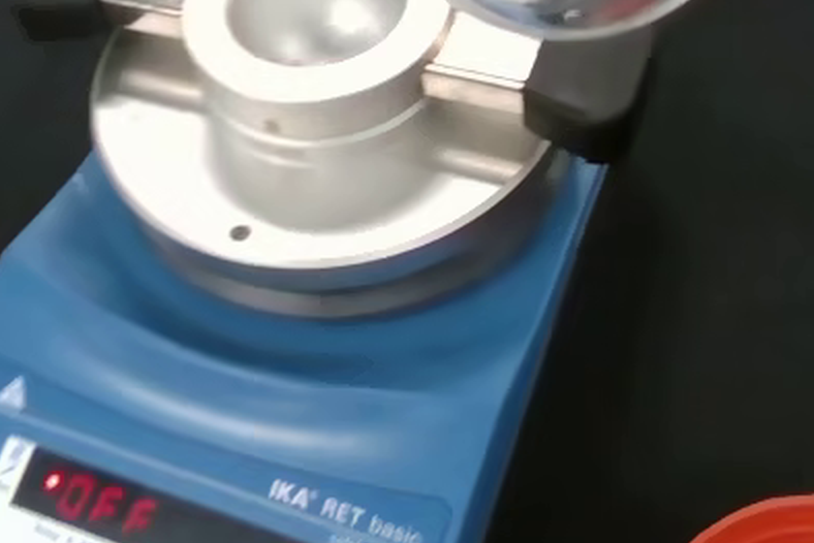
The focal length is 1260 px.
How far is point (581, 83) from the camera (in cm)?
33.2
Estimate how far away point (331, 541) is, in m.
0.326
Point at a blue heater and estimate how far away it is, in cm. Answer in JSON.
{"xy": [248, 364], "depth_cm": 35.0}
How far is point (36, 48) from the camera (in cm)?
52.7
